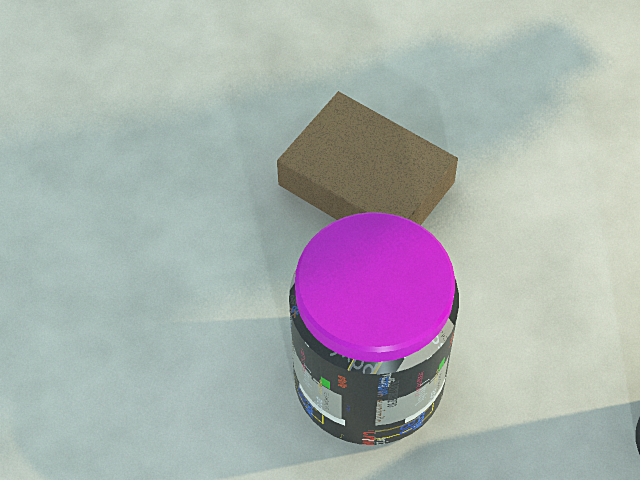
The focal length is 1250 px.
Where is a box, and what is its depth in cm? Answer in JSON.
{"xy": [365, 165], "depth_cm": 78.6}
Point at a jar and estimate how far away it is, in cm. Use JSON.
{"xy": [372, 327], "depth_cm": 62.4}
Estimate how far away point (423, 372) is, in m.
0.650
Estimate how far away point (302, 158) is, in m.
0.790
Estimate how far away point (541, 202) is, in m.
0.806
